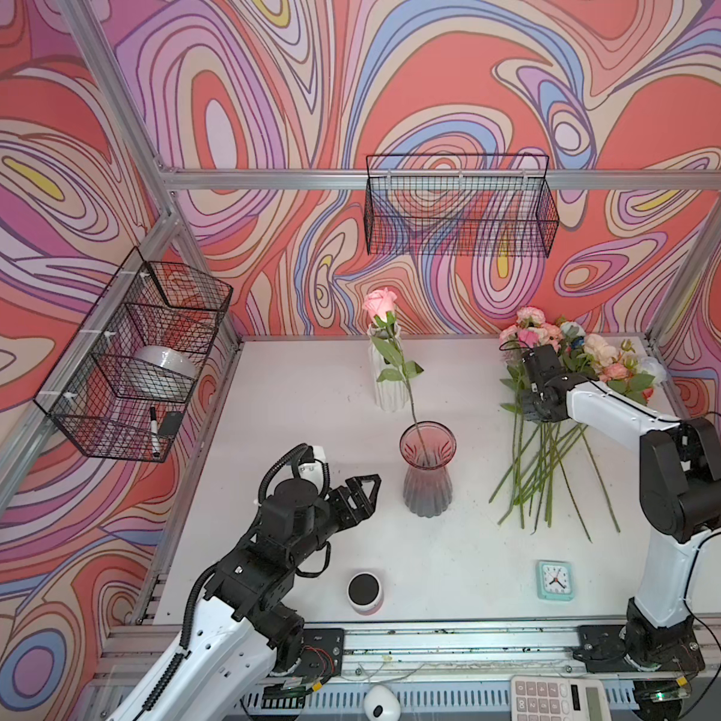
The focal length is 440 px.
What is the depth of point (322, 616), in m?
0.793
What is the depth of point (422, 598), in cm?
80.6
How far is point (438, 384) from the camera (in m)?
1.129
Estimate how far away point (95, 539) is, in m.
0.742
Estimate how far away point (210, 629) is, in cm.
49.2
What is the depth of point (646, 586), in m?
0.644
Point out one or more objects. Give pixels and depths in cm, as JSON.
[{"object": "pink grey glass vase", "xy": [427, 448], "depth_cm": 82.0}, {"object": "mint green small clock", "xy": [555, 578], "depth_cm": 80.9}]
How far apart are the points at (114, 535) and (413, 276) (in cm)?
83.7
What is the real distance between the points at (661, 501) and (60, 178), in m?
0.977
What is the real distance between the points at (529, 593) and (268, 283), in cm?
93.6
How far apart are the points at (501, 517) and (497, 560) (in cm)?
8.8
